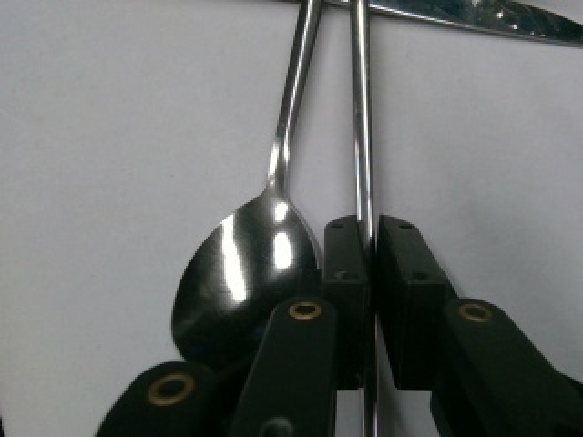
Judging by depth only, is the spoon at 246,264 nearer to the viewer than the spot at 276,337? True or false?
false

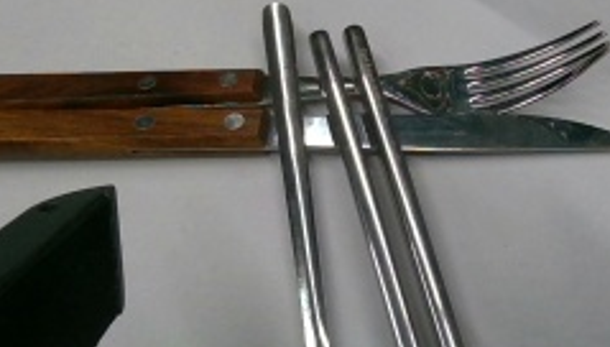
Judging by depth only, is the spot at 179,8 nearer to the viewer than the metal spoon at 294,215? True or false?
false

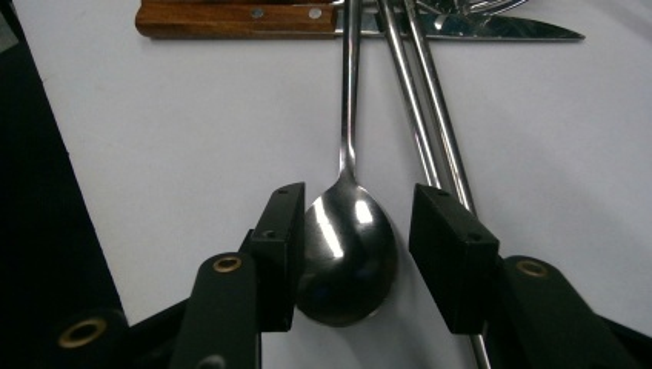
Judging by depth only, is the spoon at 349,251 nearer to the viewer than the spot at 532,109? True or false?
true

